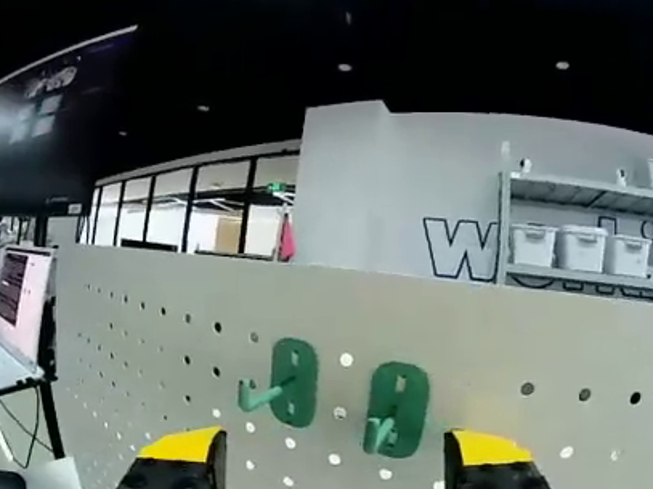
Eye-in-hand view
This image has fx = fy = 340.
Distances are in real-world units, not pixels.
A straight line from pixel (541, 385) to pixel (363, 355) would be 3 in long.
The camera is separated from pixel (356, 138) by 109 in.
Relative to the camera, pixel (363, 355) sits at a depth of 5 in.
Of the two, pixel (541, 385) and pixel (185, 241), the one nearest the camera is pixel (541, 385).
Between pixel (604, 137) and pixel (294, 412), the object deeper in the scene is pixel (604, 137).
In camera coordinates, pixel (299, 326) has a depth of 6 in.
